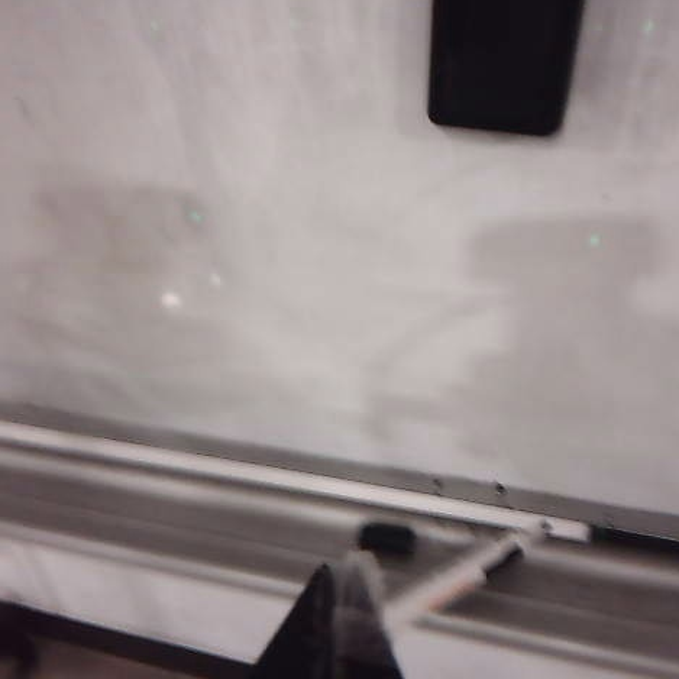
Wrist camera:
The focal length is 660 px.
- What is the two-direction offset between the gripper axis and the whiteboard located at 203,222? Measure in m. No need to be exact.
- left by 0.09 m / down by 0.04 m
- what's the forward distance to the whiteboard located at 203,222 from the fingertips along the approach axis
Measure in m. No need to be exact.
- 0.24 m
